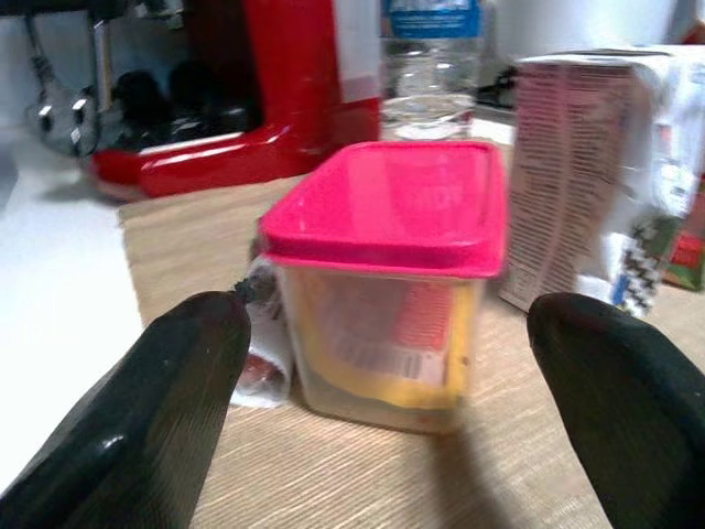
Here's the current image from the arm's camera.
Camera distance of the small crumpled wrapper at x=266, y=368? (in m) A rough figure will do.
about 0.15 m
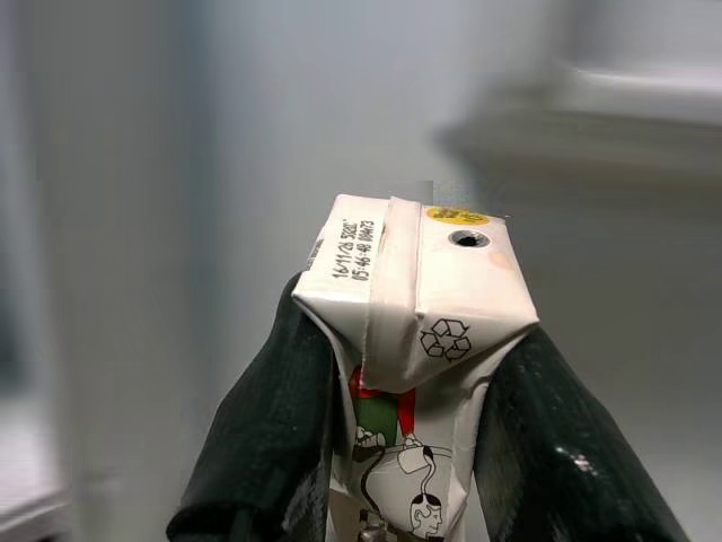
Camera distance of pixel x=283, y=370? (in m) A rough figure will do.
about 0.06 m
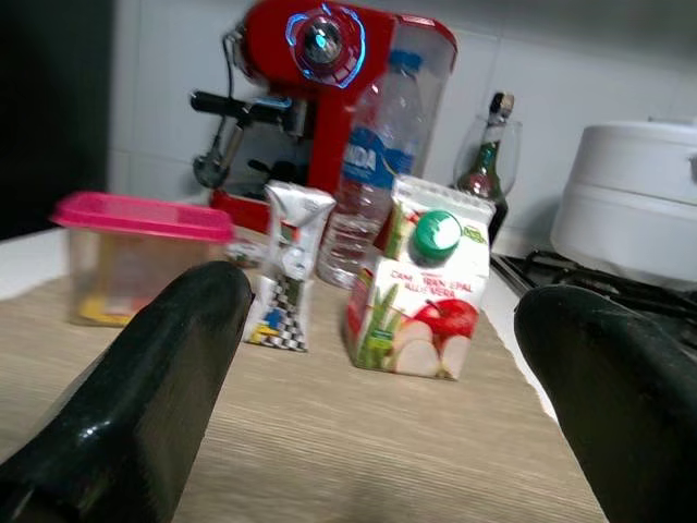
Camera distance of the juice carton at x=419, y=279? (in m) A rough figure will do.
about 0.27 m
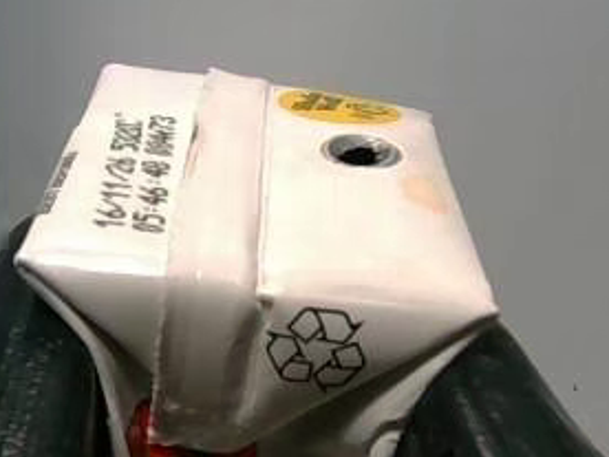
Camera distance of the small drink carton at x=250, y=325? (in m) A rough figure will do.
about 0.07 m
